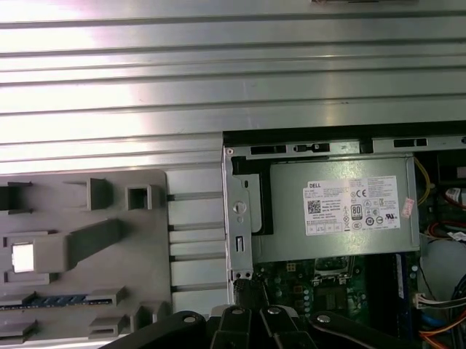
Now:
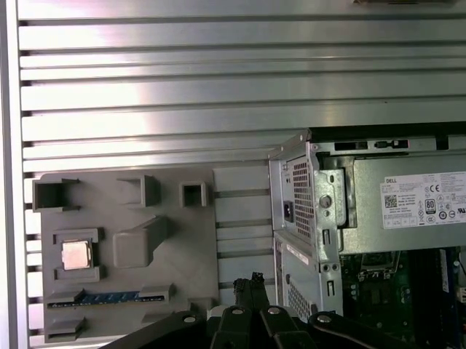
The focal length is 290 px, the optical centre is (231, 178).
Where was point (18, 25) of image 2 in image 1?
out of view
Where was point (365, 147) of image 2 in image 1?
[284, 151]
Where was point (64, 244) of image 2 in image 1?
[14, 247]
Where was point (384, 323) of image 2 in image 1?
hidden
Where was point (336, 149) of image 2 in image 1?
[253, 153]
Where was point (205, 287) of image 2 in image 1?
[158, 290]
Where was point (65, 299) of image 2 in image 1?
[13, 302]
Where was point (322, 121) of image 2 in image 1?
[279, 122]
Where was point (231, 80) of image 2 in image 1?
[185, 82]
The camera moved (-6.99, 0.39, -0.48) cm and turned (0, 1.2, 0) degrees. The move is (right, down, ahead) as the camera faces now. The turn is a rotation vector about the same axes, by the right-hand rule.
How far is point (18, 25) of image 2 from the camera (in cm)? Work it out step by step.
Match in image 1: out of view, so can't triangulate
Depth ≈ 37.6 cm
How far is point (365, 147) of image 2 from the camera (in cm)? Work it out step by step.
Match in image 1: (284, 151)
Lens distortion: small
Without the rotation = (284, 151) rotated by (0, -1.2, 0) degrees = (278, 151)
Disparity in x = 278 - 365 = -87 px
Pixels from centre = 278 - 231 = 47 px
Depth = (focal length · move right - pixels from centre · move ahead) / disparity = (290 · (-6.99) - 47 · (-0.48)) / (-87) = (-2027.1 - (-22.56)) / (-87) = -2004.54 / (-87) = 23.0 cm
